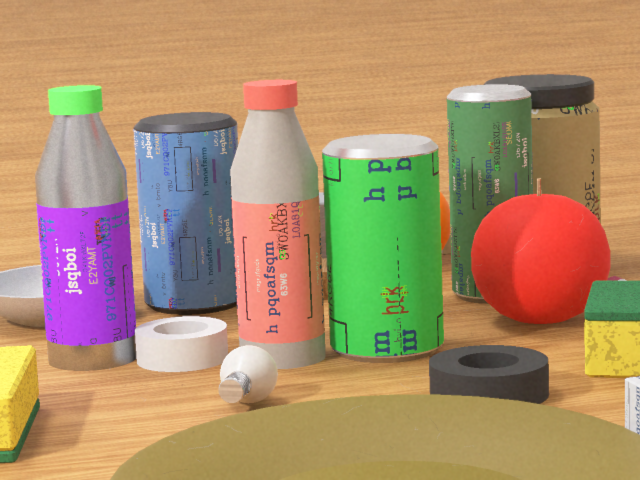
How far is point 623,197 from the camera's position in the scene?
1.52m

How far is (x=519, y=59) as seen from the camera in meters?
2.57

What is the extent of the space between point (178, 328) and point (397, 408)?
0.22m

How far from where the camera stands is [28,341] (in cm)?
113.1

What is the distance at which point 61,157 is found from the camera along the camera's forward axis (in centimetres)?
104.0

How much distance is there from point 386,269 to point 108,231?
159mm

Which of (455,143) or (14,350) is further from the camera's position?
(455,143)

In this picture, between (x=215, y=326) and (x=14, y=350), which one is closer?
(x=14, y=350)

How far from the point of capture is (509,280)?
1.09m

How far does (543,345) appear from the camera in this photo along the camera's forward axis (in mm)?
1072

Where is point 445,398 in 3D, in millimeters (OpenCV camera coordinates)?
(61, 77, 903)

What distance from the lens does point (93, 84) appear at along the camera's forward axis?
2.48 metres

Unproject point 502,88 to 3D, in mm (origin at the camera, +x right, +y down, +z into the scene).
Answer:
(115, -96, 1171)

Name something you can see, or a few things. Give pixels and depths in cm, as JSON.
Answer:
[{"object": "bulb", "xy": [247, 375], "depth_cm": 96.1}]

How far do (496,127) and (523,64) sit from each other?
1.38 meters

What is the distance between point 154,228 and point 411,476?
0.38 meters

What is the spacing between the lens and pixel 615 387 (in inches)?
38.66

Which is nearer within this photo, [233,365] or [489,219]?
[233,365]
